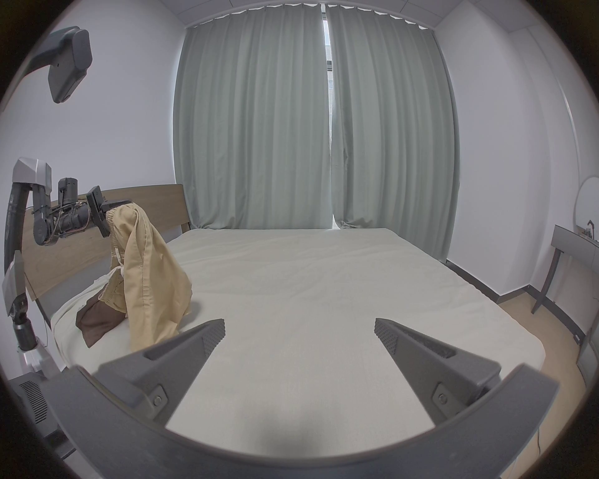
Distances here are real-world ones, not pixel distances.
The segment joining pixel (440, 203) and pixel (393, 191) has a length of 55.8 cm.
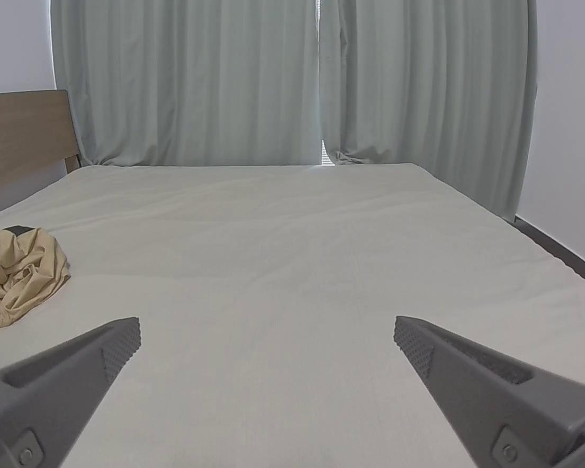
The segment joining pixel (320, 254) and pixel (25, 88) has a length of 162.0 cm.
